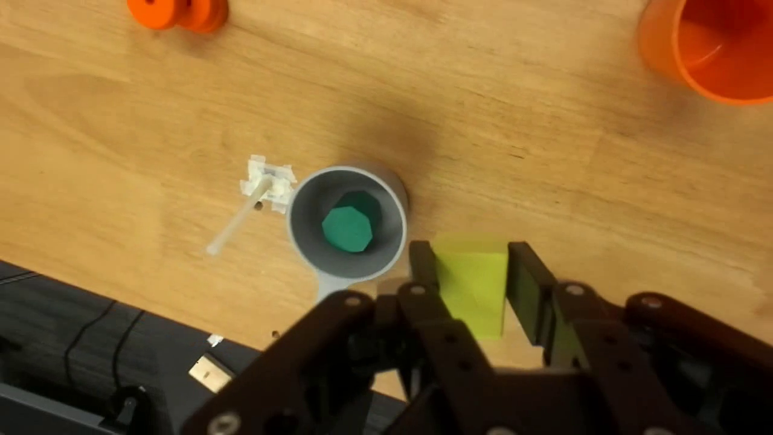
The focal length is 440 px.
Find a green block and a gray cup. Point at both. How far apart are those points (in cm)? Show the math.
Green block: pixel (350, 222), depth ≈ 32.3 cm
Gray cup: pixel (342, 267), depth ≈ 32.8 cm
Offset across the image ≈ 3.4 cm
Depth offset = 32.8 − 32.3 = 0.5 cm
Total distance = √(offset across the image² + depth offset²) = √(3.4² + 0.5²) = 3.4 cm
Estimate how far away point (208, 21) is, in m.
0.31
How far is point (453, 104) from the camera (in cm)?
32.2
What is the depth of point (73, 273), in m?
0.44
